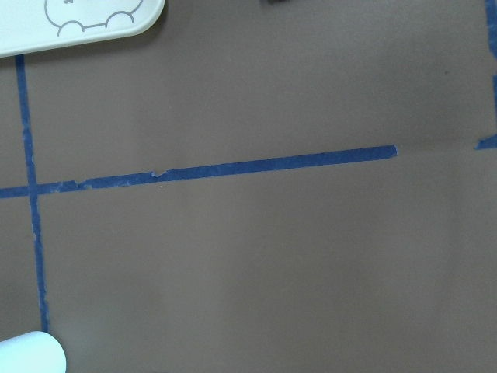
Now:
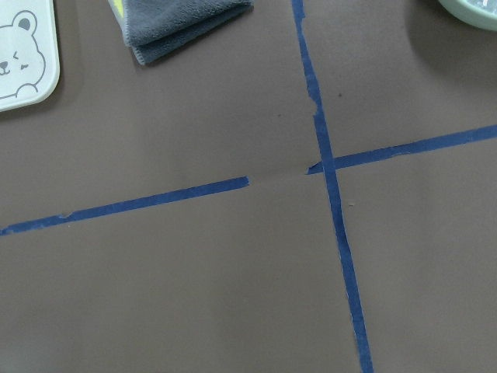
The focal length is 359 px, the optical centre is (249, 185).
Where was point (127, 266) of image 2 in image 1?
[230, 240]
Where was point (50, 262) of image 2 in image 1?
[135, 226]
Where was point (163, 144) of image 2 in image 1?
[288, 97]
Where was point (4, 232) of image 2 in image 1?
[80, 187]
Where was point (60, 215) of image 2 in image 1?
[151, 173]
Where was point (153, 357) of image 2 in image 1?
[253, 347]
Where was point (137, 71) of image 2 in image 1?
[262, 5]
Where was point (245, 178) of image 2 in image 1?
[392, 147]
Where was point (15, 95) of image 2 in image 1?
[105, 24]
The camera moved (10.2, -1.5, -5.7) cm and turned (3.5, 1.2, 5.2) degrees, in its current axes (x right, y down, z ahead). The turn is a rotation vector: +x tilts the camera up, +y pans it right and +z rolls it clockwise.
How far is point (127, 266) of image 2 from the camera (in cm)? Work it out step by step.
In image 1: (230, 240)
Lens distortion: small
Corrected for the turn = (230, 240) rotated by (-3.5, -1.2, -5.2) degrees = (228, 265)
Parallax in x = 228 - 127 = 101 px
Pixels from centre = 228 - 249 = -21 px
Depth = (focal length * move right - pixels from centre * move ahead) / parallax = (359 * 10.2 - (-21) * (-5.7)) / 101 = (3661.8 - 119.7) / 101 = 3542.1 / 101 = 35.1 cm
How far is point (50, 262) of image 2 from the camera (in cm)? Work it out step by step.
In image 1: (135, 226)
Lens distortion: small
Corrected for the turn = (135, 226) rotated by (-3.5, -1.2, -5.2) degrees = (131, 259)
Parallax in x = 131 - 50 = 81 px
Pixels from centre = 131 - 249 = -118 px
Depth = (focal length * move right - pixels from centre * move ahead) / parallax = (359 * 10.2 - (-118) * (-5.7)) / 81 = (3661.8 - 672.6) / 81 = 2989.2 / 81 = 36.9 cm
